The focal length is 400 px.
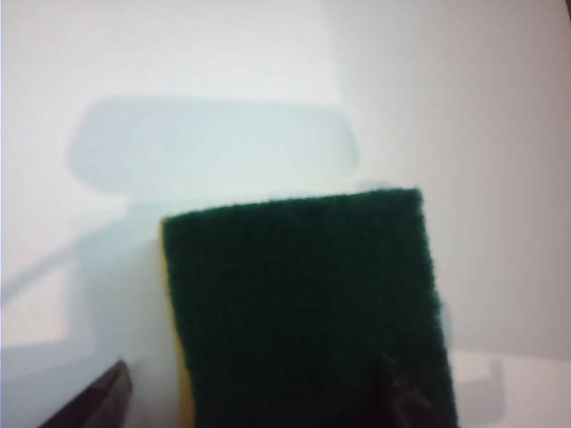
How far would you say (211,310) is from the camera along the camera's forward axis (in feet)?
0.305

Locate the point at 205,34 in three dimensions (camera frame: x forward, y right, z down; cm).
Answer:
(13.1, -2.8, -5.8)

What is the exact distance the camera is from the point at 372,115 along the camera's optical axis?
14.8 centimetres

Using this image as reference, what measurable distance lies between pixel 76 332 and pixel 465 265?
0.425 feet

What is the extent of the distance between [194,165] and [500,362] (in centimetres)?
13.0

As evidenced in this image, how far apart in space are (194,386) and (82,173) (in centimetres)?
6.5

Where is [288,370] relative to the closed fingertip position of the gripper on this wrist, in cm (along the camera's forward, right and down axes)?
(0.2, 0.8, -0.1)

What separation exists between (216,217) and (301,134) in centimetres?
5.5

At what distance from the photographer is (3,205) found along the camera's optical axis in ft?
0.346

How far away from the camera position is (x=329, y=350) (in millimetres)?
100

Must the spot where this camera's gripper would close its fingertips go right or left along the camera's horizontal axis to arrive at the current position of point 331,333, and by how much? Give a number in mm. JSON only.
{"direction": "right", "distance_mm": 19}

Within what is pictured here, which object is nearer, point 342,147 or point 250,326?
point 250,326

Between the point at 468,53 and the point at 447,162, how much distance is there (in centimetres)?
5.0

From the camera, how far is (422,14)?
0.537 feet

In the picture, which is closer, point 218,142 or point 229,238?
point 229,238

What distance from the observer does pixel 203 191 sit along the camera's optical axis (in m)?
0.123

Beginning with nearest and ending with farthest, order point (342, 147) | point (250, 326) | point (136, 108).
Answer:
point (250, 326) → point (136, 108) → point (342, 147)

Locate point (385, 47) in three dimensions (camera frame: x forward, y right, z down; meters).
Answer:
(0.155, 0.035, -0.064)

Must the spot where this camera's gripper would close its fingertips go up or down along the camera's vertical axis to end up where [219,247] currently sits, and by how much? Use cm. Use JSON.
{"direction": "up", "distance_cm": 3.0}

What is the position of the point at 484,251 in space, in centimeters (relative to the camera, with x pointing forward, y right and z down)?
(15.6, 7.3, 1.4)

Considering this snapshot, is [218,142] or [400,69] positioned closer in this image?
[218,142]

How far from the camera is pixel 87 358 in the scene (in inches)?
4.20

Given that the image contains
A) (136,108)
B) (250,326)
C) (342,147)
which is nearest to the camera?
(250,326)

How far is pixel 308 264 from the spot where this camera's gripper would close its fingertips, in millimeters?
29

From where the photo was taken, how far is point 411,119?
0.505ft

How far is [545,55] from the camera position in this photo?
7.27 inches

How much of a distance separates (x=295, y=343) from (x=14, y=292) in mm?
73
